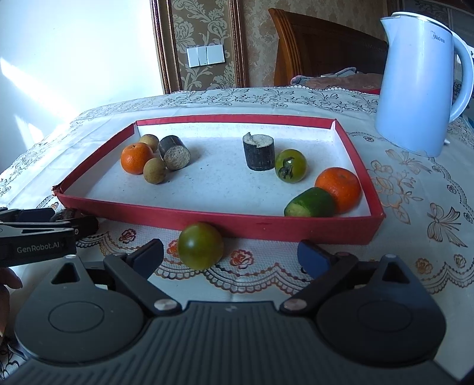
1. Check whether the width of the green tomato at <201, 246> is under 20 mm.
No.
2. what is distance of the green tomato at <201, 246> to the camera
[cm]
It's about 13.9 cm away.
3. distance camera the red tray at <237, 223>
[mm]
Approximately 153 mm.
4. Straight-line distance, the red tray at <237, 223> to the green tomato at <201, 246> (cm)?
I get 3.1 cm.
